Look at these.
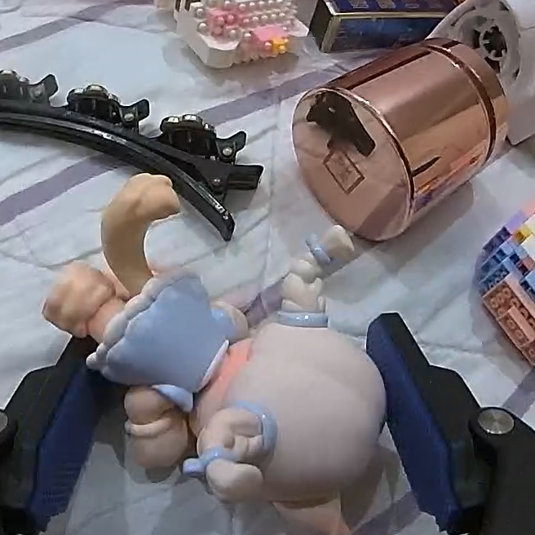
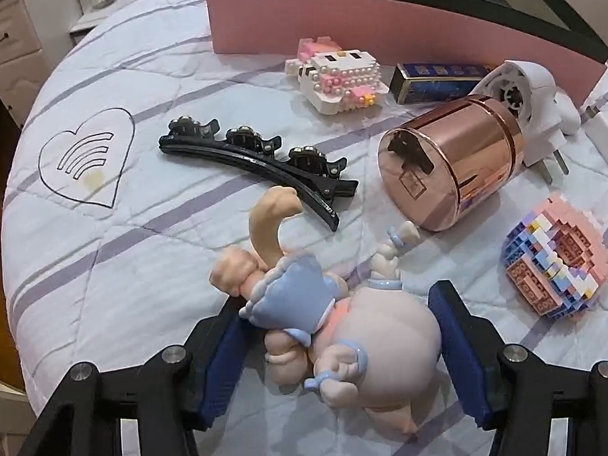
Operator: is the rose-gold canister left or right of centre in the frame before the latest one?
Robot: right
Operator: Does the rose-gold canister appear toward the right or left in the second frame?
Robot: right
